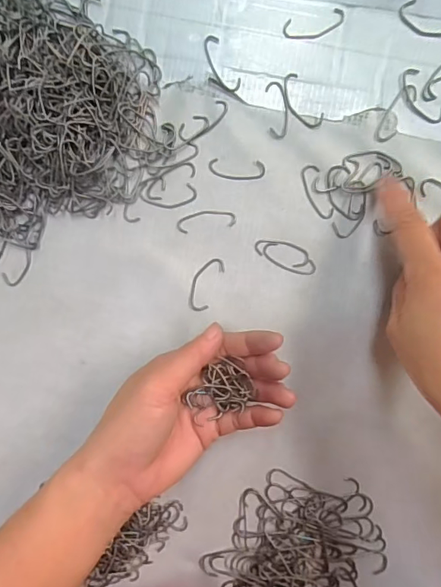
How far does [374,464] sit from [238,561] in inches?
4.68

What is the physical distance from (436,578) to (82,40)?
17.09 inches

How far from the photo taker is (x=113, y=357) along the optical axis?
320mm

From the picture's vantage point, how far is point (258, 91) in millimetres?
298

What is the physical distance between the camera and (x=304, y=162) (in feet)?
0.985

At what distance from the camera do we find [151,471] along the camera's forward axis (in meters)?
0.269

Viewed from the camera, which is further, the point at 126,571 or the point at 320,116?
the point at 126,571

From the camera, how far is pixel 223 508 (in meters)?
0.324

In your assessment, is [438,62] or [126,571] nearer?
[438,62]

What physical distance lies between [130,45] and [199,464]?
28.8cm

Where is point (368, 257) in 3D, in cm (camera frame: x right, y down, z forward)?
(9.8, -2.4, 30.2)

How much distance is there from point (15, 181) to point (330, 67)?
0.221 m

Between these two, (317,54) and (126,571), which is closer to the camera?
(317,54)

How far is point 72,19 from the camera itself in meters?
0.300

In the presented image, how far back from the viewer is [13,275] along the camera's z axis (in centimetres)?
32.0

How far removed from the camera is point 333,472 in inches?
12.51

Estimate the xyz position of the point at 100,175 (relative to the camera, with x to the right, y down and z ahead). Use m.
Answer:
(-0.080, -0.079, 0.304)

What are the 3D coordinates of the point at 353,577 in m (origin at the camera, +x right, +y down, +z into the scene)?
(0.094, 0.201, 0.322)

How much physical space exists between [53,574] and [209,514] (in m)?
0.111

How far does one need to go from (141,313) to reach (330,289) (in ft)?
0.425

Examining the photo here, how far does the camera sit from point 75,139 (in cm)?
29.8
